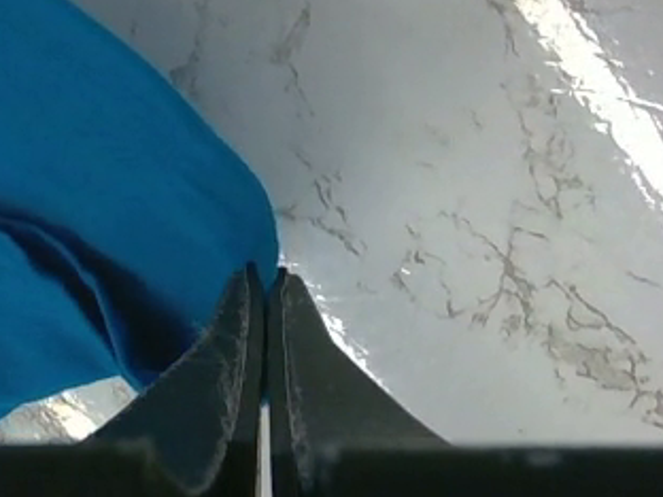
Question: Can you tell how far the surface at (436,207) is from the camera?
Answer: 8.4 inches

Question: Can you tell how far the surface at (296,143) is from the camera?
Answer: 8.4 inches

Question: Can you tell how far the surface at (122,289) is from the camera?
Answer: 8.8 inches

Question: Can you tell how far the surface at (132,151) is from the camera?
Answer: 8.0 inches

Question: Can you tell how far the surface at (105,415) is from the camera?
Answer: 9.9 inches

